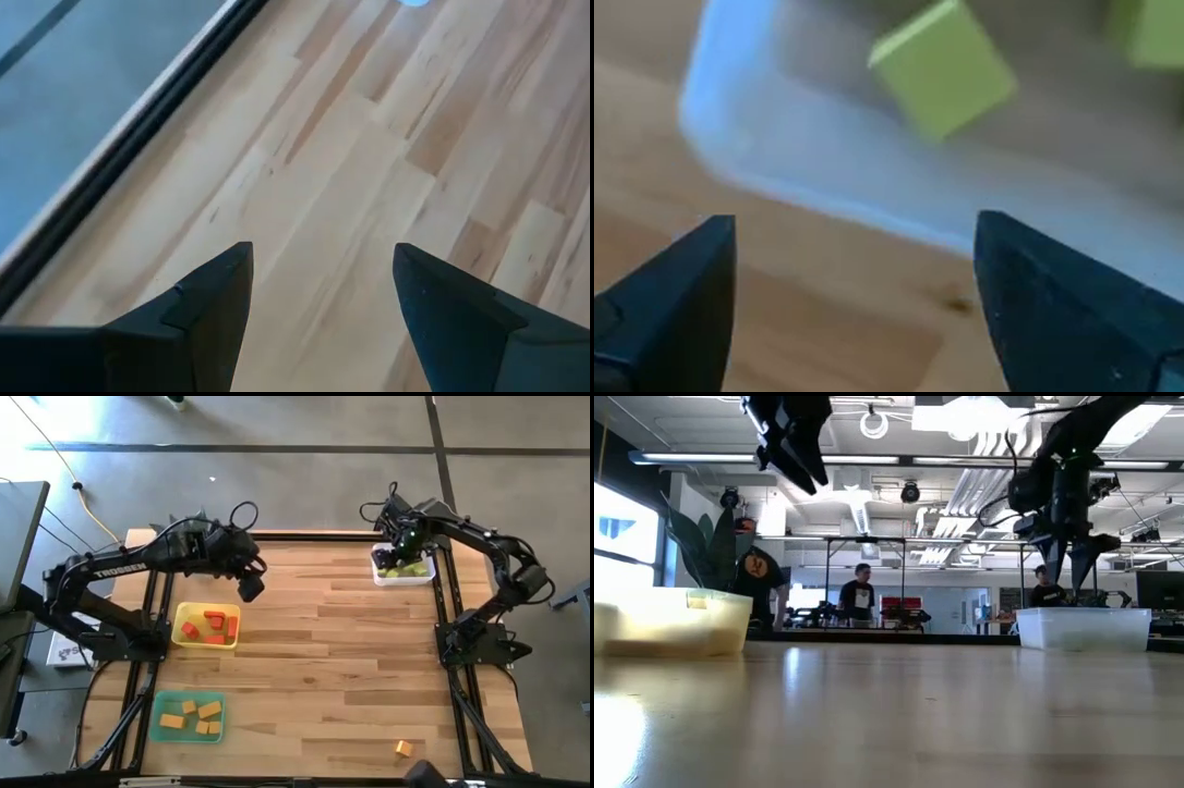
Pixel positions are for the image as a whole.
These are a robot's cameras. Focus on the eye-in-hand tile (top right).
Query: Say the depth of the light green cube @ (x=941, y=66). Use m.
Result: About 0.177 metres.
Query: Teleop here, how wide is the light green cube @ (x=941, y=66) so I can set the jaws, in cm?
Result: Around 3.1 centimetres, I'd say.
